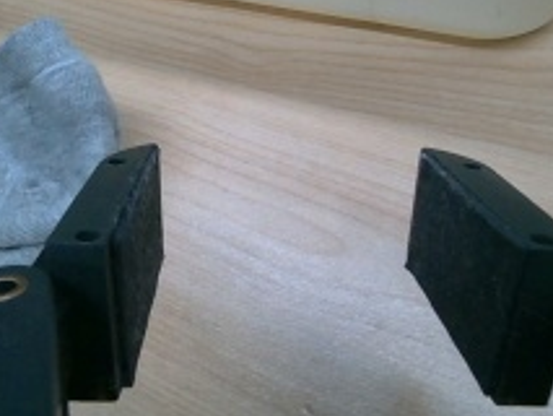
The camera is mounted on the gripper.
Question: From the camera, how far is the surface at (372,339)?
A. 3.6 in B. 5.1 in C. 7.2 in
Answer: B

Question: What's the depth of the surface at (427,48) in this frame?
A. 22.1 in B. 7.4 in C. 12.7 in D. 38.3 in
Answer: B

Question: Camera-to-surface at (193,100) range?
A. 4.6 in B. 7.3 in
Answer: B

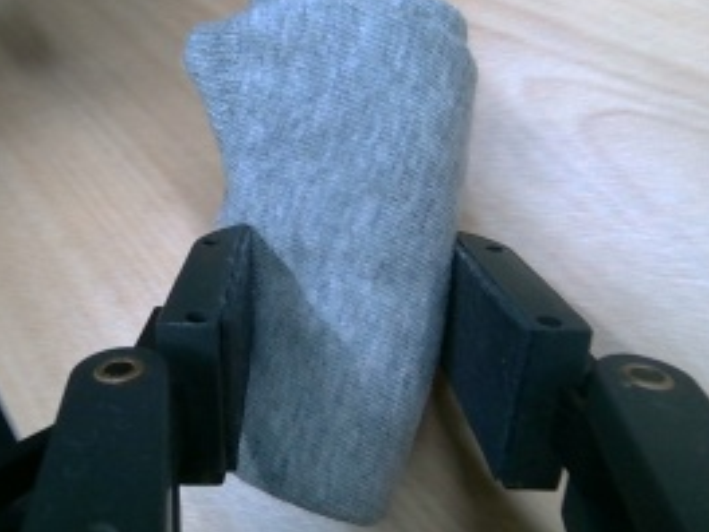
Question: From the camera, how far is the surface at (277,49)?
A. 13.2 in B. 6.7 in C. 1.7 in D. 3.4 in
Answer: D

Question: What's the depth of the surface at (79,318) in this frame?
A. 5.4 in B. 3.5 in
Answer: A

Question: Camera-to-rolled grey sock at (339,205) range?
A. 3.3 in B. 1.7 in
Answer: A

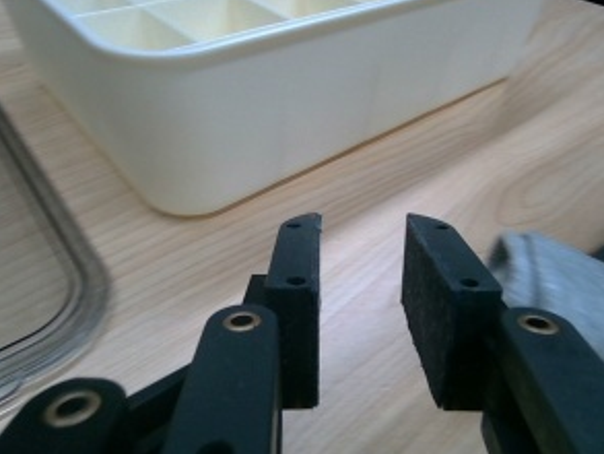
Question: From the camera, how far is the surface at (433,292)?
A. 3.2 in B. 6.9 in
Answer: A

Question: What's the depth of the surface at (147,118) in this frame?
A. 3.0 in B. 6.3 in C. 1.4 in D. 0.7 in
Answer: B

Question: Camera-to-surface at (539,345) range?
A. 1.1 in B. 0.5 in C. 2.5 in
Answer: C

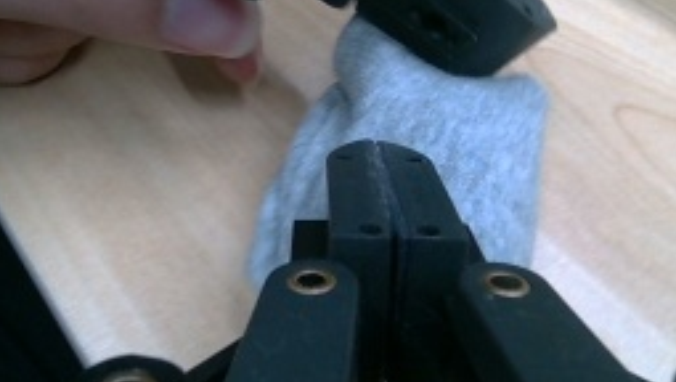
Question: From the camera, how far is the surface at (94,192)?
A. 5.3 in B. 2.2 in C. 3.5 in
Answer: A

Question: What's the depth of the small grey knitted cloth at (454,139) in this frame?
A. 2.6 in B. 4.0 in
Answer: B

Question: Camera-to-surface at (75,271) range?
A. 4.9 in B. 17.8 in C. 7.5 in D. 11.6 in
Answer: A

